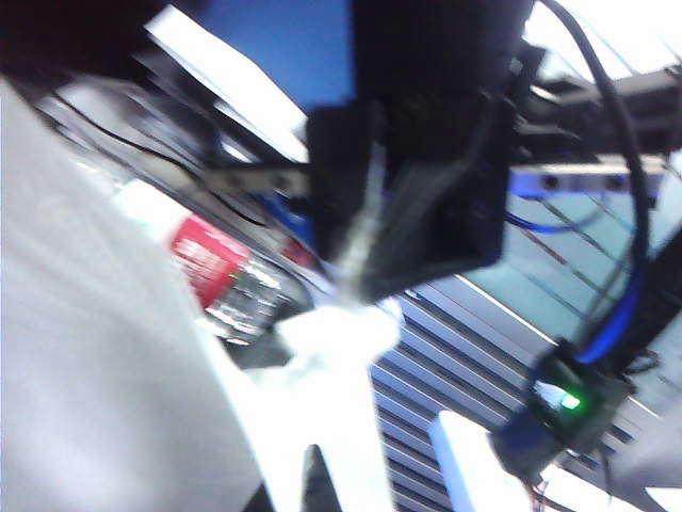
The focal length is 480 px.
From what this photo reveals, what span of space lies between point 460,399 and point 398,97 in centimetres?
94.8

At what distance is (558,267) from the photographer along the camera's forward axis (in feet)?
3.010

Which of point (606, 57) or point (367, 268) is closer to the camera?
point (367, 268)

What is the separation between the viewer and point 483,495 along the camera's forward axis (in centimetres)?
43.2

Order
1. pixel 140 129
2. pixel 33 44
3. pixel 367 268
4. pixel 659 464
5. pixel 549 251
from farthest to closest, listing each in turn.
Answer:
pixel 659 464 → pixel 549 251 → pixel 140 129 → pixel 33 44 → pixel 367 268

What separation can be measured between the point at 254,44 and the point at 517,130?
56.5 centimetres

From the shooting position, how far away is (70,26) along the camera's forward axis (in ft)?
1.453

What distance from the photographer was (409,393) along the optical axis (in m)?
1.013

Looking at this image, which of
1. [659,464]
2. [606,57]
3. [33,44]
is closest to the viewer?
[33,44]

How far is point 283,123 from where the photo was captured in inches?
21.37

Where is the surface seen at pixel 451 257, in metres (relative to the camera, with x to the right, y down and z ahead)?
(0.035, 0.000, 0.166)

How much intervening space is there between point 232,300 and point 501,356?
782 millimetres

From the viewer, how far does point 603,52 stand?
77.0cm

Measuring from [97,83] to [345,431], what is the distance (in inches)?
17.61

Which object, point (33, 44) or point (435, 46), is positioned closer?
point (435, 46)

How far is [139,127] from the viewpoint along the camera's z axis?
0.483 meters

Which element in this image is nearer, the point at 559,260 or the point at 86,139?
the point at 86,139

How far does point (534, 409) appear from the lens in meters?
0.483

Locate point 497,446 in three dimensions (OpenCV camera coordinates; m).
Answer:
(0.153, 0.197, 0.507)

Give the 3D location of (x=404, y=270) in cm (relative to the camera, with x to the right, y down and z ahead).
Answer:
(1.5, 0.3, 12.9)

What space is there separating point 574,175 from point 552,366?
36.0 cm

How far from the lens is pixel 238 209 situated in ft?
1.669

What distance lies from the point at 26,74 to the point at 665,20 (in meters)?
0.879
